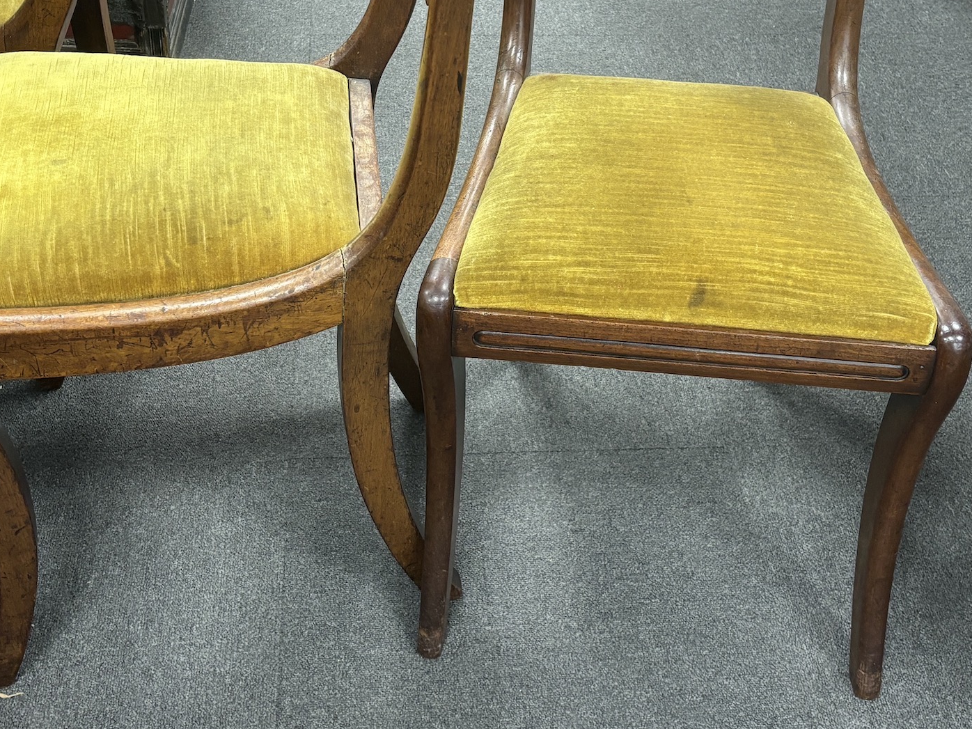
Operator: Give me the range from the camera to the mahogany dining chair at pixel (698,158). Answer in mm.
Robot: about 1703 mm
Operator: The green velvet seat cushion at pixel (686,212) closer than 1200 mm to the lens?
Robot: no
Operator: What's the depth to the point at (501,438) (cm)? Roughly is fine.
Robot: about 200 cm
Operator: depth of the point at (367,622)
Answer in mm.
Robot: about 1795 mm
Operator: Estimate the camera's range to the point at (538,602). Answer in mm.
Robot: about 1820 mm
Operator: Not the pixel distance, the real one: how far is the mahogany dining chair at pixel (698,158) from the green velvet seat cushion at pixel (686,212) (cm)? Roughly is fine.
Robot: about 9 cm
